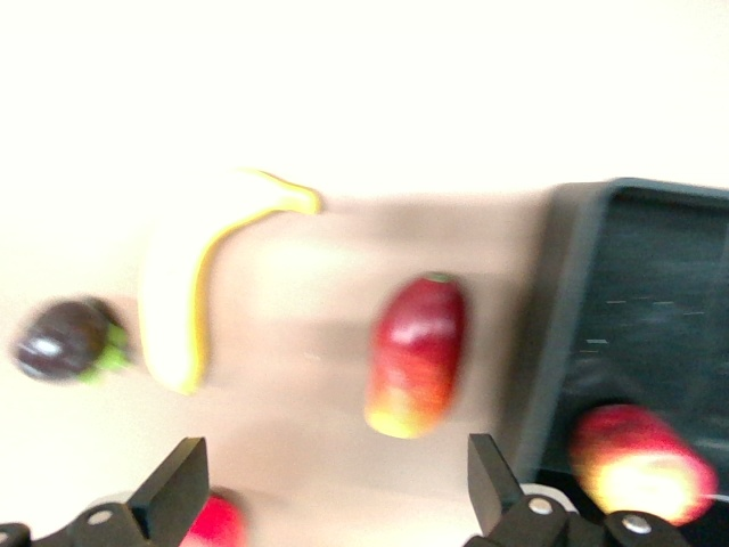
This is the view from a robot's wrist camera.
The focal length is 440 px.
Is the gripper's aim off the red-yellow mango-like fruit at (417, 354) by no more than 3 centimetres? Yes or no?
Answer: no
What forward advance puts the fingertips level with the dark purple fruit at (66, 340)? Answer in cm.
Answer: Around 14.6 centimetres forward.
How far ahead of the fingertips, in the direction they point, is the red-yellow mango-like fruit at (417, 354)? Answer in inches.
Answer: That'd be 4.4 inches.
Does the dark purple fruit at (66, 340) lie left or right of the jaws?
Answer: Should be left.
